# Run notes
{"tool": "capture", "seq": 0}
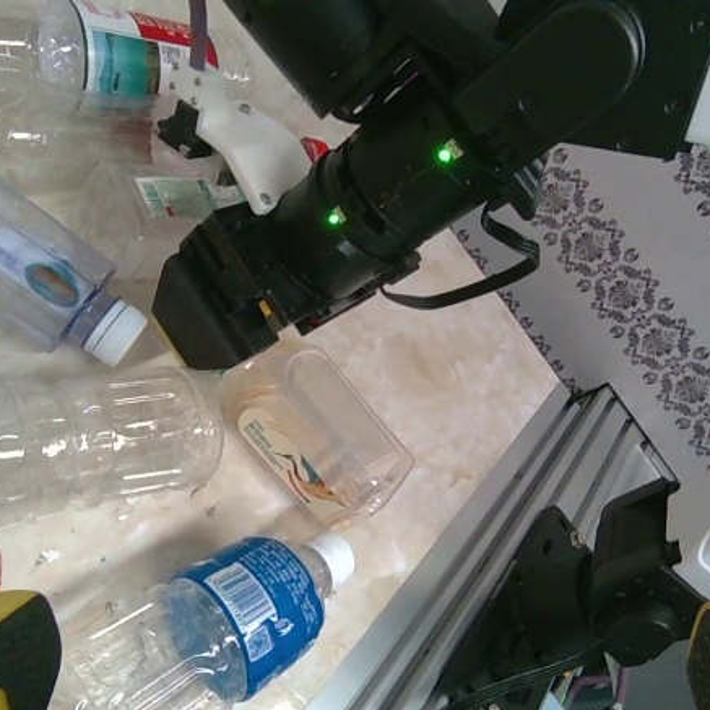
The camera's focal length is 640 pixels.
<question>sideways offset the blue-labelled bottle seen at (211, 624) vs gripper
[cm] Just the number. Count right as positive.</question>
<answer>-6.8</answer>
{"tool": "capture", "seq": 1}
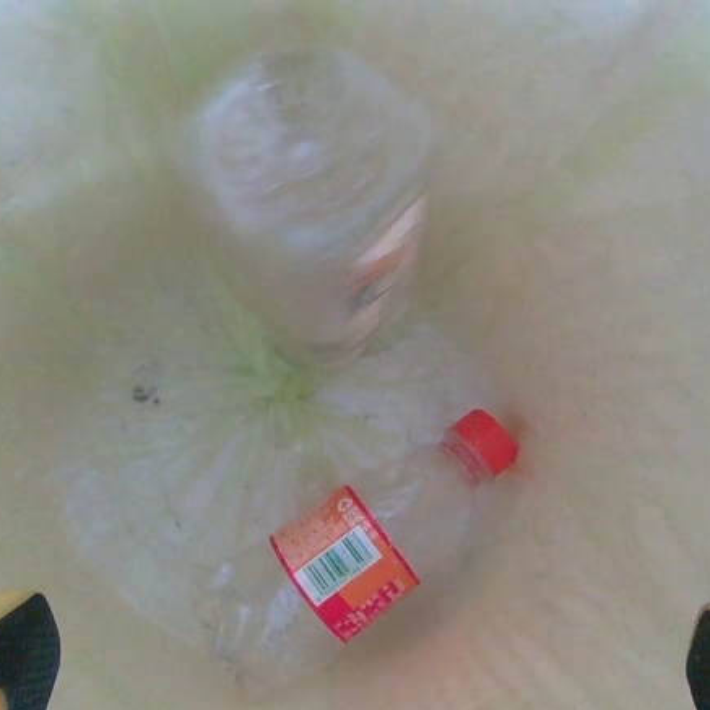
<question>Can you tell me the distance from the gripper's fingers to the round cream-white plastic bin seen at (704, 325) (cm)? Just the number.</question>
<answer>31.0</answer>
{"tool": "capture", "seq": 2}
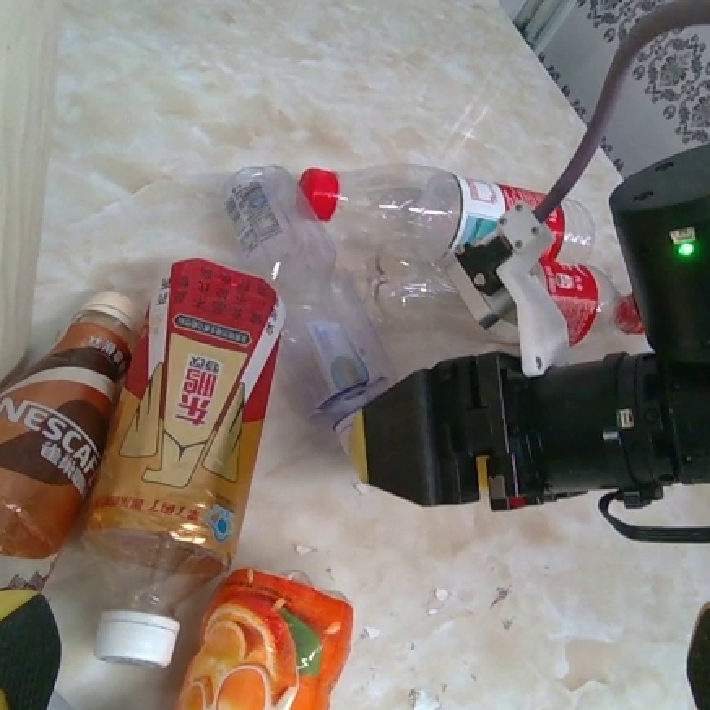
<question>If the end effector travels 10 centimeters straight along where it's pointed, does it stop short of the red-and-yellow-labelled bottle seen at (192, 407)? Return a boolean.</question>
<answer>True</answer>
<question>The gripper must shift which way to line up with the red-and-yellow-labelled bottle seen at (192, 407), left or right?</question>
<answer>left</answer>
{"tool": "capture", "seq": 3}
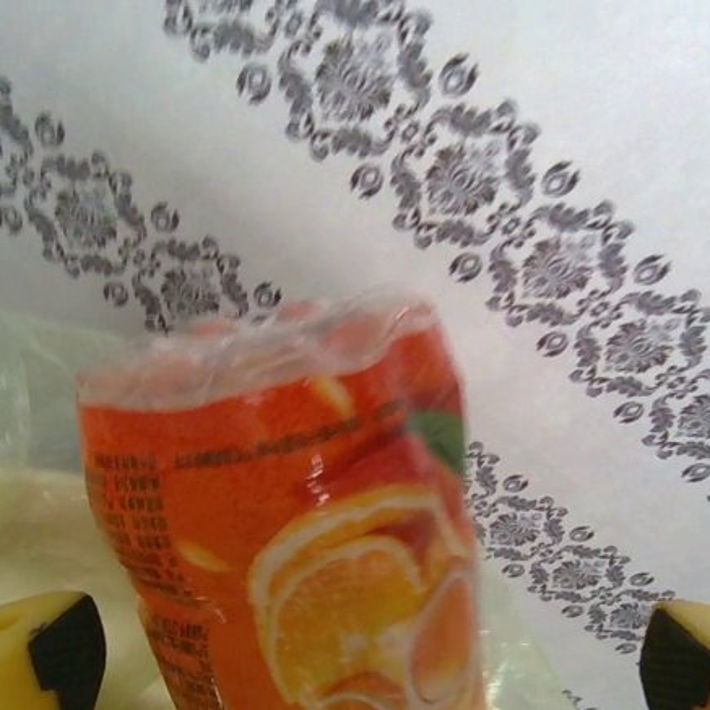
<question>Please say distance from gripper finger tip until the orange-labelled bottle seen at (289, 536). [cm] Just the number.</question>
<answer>2.3</answer>
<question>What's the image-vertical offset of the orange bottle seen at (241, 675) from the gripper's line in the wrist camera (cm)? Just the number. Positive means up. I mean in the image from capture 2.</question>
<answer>-12.6</answer>
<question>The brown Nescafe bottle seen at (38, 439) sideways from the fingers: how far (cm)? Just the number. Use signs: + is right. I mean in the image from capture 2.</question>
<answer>-13.0</answer>
